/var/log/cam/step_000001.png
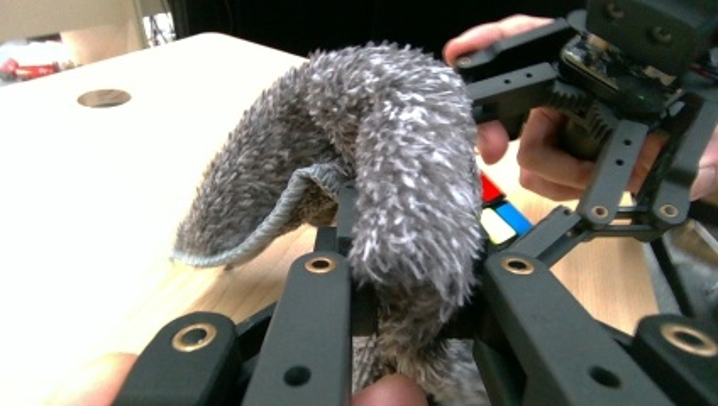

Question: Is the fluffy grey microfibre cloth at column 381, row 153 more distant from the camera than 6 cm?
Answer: Yes.

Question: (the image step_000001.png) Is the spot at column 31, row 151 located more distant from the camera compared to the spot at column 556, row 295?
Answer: Yes.

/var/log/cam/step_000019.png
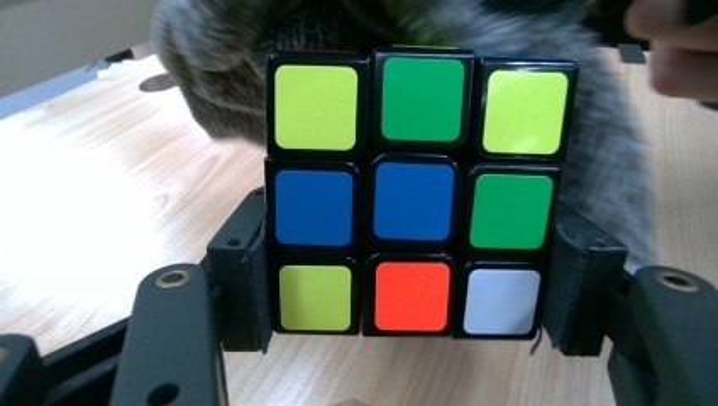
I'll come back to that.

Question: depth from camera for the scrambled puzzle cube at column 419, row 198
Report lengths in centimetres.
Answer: Depth: 7.6 cm.

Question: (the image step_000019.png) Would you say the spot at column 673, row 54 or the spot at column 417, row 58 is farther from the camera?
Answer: My answer is the spot at column 673, row 54.

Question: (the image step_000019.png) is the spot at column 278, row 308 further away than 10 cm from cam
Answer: No.

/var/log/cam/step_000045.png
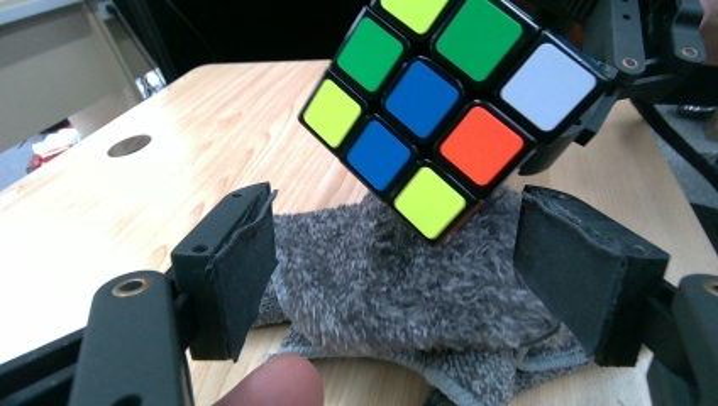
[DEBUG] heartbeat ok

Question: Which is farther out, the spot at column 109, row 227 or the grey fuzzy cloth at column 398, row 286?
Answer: The spot at column 109, row 227, by depth.

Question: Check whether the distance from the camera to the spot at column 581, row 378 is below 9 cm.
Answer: No.

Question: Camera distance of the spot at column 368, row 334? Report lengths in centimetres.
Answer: The depth is 15.0 cm.

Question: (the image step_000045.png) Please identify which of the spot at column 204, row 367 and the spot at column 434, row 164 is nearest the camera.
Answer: The nearer one is the spot at column 434, row 164.

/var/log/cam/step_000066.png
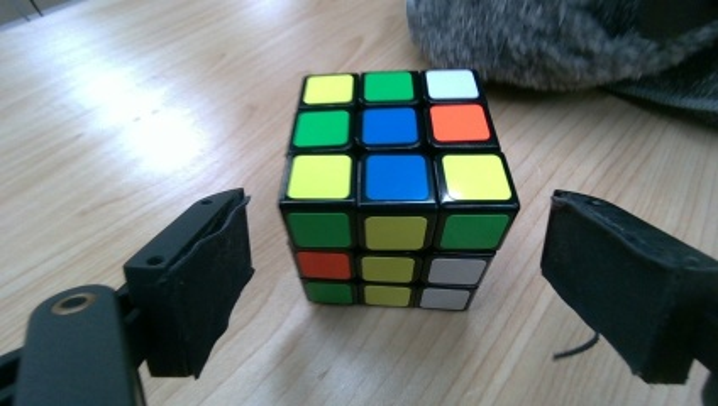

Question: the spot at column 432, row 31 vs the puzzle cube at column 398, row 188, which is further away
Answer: I think the spot at column 432, row 31.

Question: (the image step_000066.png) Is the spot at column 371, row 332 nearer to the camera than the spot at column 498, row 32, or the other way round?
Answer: The spot at column 371, row 332 is closest.

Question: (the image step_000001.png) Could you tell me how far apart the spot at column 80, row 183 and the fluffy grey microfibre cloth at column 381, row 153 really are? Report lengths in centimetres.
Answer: Somewhere around 28.4 cm.

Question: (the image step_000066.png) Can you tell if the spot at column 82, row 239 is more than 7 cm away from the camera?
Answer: Yes.

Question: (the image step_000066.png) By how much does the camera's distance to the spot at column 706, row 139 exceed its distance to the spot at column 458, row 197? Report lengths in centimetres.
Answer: Approximately 9.3 cm.

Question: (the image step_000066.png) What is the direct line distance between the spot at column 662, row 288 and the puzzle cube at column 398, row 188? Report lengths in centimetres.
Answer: I'd say 4.8 cm.

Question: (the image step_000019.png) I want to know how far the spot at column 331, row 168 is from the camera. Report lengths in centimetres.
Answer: About 7.4 cm from the camera.

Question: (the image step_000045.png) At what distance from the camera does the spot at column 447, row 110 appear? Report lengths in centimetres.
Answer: The spot at column 447, row 110 sits about 9.1 cm away.

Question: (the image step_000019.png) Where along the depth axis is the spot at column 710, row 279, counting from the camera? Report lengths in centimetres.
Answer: It's about 17.9 cm away.

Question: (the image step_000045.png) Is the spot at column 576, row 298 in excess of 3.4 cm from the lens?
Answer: Yes.

